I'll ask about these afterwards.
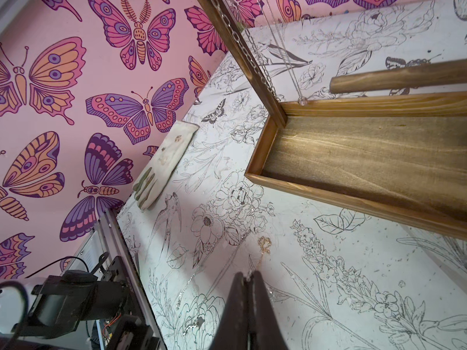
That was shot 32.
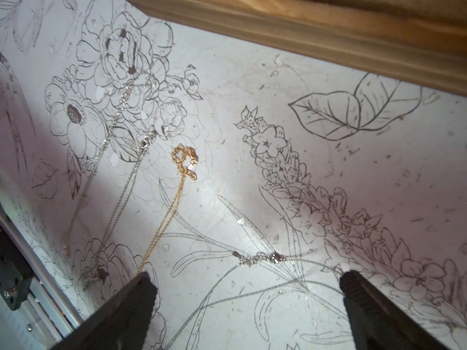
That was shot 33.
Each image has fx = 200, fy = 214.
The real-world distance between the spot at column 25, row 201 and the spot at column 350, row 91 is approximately 37 centimetres.
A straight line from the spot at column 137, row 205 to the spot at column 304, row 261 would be 15 centimetres long.
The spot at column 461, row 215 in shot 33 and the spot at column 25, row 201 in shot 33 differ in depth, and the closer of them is the spot at column 461, row 215 in shot 33.
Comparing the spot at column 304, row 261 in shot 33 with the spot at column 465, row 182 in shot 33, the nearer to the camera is the spot at column 465, row 182 in shot 33.
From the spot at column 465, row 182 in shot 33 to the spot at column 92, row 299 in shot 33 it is 32 centimetres.
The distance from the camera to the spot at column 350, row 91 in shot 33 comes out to 10 centimetres.
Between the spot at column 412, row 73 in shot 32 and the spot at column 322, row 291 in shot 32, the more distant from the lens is the spot at column 322, row 291 in shot 32.
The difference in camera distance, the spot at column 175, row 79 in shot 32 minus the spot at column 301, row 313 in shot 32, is 42 centimetres.
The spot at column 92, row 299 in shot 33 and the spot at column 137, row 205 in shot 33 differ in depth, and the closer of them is the spot at column 137, row 205 in shot 33.
